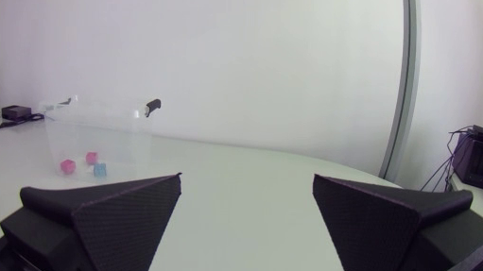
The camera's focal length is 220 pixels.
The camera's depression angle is 15°.
